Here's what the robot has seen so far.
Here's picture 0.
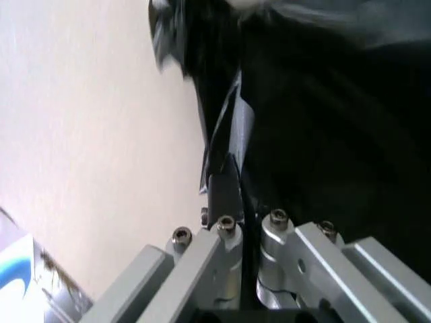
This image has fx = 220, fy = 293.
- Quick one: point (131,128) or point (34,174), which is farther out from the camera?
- point (34,174)
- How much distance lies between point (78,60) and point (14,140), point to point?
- 10.9 in
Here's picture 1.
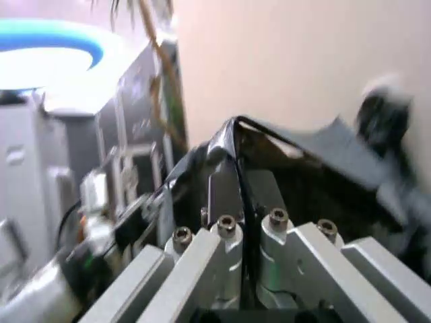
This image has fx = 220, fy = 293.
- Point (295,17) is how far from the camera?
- 19.9 in
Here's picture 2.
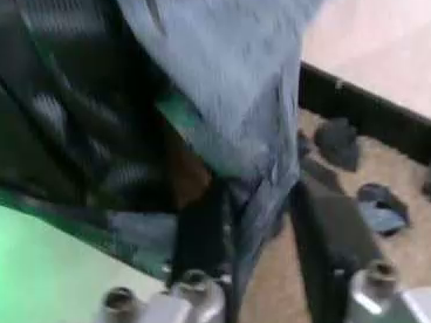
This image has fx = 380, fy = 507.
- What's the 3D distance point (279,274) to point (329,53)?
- 9.9 in
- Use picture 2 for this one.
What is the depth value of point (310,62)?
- 21.5 in
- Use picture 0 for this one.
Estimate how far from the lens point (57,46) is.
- 12.3 in
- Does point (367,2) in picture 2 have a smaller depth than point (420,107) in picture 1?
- nope
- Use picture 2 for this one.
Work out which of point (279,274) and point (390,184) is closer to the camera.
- point (279,274)
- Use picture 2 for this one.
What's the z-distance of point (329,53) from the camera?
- 20.8 in
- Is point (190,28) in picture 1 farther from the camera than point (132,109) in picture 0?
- yep
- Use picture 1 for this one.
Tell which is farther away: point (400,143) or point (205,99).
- point (205,99)
